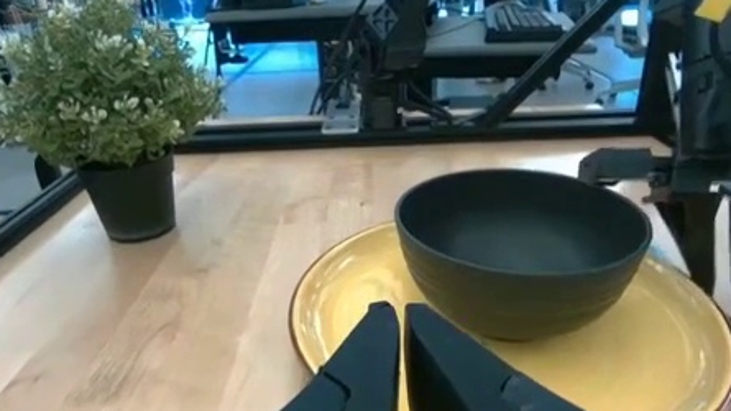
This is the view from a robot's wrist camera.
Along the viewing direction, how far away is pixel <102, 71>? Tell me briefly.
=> About 0.403 meters.
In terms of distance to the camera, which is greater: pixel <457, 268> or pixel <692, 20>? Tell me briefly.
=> Pixel <692, 20>, by depth.
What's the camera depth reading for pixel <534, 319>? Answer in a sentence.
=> It's about 0.305 meters away.
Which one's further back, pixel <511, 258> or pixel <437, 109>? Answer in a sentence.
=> Pixel <437, 109> is the more distant one.
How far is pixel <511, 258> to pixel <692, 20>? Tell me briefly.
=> 0.193 meters
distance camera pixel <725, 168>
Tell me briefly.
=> Estimated at 0.336 meters.
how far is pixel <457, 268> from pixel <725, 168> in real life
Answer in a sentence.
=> It comes to 0.186 meters.
